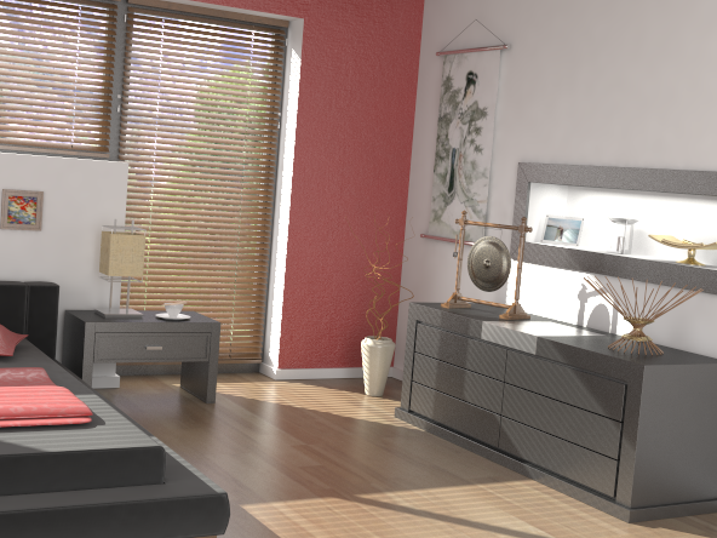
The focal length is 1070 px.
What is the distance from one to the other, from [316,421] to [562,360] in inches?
56.4

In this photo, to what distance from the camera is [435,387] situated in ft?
17.4

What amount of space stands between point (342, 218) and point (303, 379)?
3.24 ft

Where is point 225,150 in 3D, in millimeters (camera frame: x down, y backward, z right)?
(-689, -6274, -774)

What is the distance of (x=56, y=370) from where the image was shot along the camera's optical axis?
4563 millimetres

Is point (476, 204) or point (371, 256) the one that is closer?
point (476, 204)

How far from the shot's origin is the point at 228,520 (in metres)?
3.45

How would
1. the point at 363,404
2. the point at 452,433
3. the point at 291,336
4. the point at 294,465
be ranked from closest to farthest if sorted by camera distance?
the point at 294,465 → the point at 452,433 → the point at 363,404 → the point at 291,336

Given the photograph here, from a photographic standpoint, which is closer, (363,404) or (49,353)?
(49,353)

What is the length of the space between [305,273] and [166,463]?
2727mm

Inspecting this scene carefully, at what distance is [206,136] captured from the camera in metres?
6.21

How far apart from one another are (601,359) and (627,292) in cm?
77

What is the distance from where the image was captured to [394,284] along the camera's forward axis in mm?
6660

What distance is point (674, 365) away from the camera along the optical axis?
4.13m

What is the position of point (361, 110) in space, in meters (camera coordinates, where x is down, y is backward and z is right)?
(-0.94, -6.41, 0.02)

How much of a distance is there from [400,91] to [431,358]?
75.9 inches

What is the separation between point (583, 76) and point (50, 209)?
9.05ft

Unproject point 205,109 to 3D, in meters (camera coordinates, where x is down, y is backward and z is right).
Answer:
(-0.91, -6.11, -0.87)

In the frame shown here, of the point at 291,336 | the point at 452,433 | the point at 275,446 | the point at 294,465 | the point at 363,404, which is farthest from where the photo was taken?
the point at 291,336

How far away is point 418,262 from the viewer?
6510mm

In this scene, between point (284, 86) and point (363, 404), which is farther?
point (284, 86)

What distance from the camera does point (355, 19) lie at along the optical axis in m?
6.32

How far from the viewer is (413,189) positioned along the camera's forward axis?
6578mm
